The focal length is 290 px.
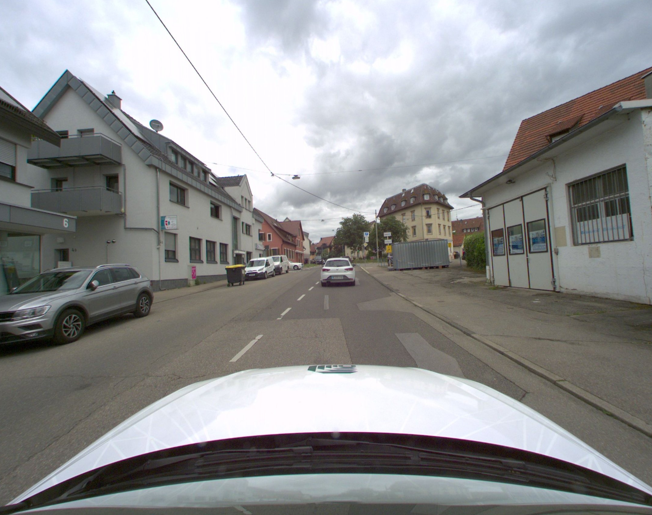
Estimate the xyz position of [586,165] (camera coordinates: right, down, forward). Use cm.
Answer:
(695, -243, 779)

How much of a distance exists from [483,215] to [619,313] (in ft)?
24.6

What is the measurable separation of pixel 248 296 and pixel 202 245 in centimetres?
1198

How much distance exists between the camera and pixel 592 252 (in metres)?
7.75

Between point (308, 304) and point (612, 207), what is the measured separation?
9.49 meters

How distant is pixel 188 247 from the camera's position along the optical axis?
20.2 metres

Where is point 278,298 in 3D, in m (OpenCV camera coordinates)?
(-1.83, 1.56, 11.41)

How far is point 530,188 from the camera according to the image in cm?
996

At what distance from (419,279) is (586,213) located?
27.1 feet

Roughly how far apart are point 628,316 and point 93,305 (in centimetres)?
1133

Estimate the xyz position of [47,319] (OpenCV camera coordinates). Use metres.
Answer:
(-5.47, 1.20, 5.84)

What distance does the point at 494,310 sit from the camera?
7.34 m

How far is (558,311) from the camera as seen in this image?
6725mm

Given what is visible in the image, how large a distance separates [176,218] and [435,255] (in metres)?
18.3

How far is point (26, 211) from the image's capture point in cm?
908

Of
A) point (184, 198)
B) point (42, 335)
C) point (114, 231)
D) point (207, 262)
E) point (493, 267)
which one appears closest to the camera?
point (42, 335)

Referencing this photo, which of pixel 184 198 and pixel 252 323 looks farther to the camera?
pixel 184 198

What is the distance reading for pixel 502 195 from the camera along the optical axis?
1159cm

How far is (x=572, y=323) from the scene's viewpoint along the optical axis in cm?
559

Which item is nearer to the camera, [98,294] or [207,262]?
[98,294]

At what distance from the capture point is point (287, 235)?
52983mm

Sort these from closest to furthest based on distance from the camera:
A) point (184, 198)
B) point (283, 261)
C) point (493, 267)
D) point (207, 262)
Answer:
point (493, 267)
point (184, 198)
point (207, 262)
point (283, 261)
